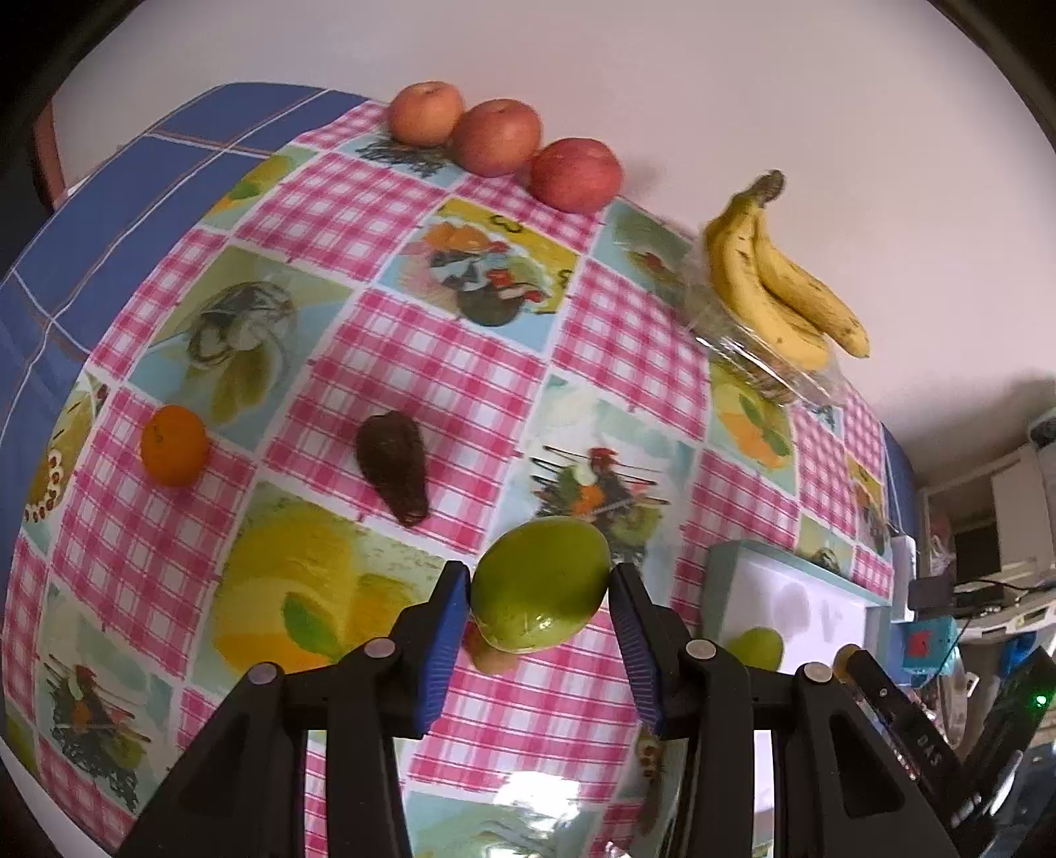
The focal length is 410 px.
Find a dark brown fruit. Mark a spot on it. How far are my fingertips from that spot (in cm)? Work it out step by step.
Where the fingertips would meet: pixel (534, 570), depth ≈ 13.1 cm
Dark brown fruit: pixel (390, 451), depth ≈ 17.2 cm
Forward = object depth - fingertip depth = 17.2 - 13.1 = 4.1 cm
Right of the fingertips ≈ -6.4 cm
Down from the fingertips ≈ -4.1 cm
Total distance = √(forward² + right² + down²) = √(4.1² + (-6.4)² + (-4.1)²) = 8.6 cm
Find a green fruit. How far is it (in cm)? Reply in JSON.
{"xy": [540, 582], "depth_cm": 10.7}
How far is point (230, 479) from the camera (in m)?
0.162
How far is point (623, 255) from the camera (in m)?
0.317
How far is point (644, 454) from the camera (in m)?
0.254
